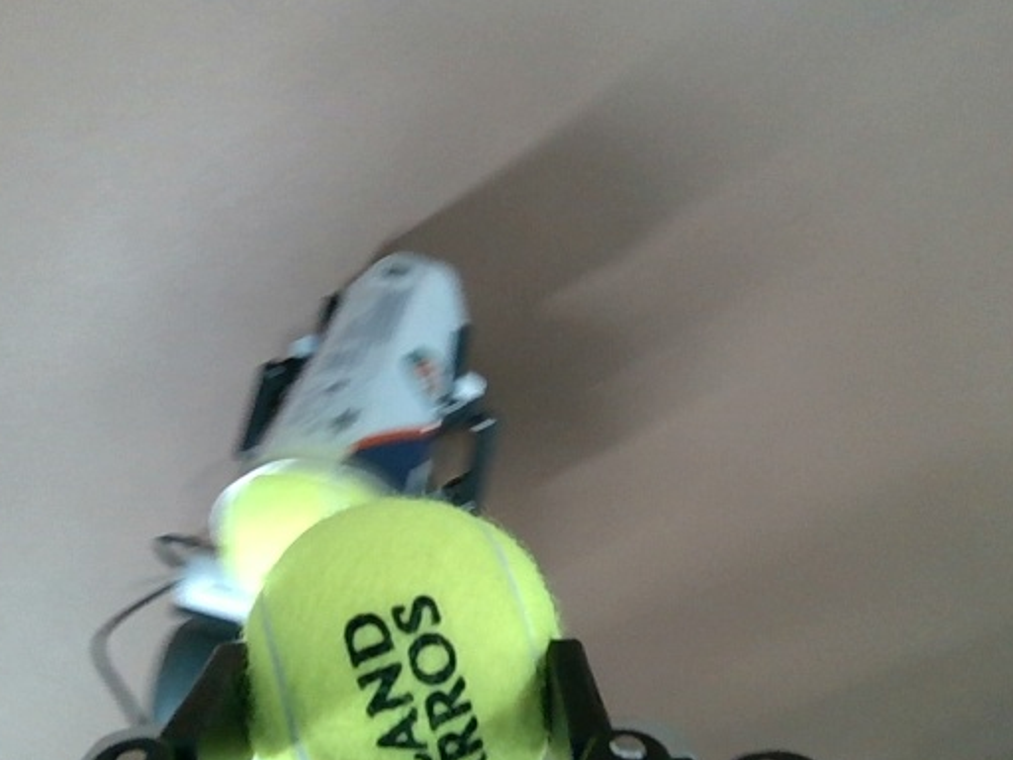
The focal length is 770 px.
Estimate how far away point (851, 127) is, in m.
0.392
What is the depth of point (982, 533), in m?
0.532
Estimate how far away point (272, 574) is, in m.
0.145
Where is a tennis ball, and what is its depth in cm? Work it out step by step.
Pixel: (398, 628)
Endpoints: (249, 661), (541, 689)
Apparent size = √((541 - 249)² + (689 - 661)²) = 293 px
True size ≈ 5.3 cm
Distance = focal length × true size / apparent size = 770 × 5.3 / 293 = 13.9 cm
